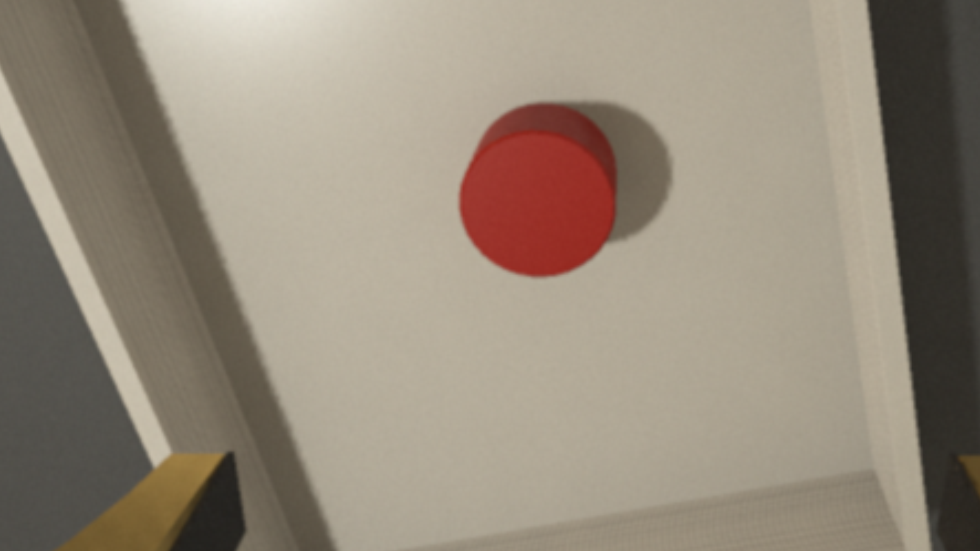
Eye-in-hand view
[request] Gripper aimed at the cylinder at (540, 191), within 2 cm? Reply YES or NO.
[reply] NO
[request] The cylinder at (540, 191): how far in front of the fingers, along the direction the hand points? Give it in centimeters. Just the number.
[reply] 18.4
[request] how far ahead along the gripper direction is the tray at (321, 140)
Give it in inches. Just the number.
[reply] 8.5
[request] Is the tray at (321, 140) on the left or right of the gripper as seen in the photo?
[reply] left
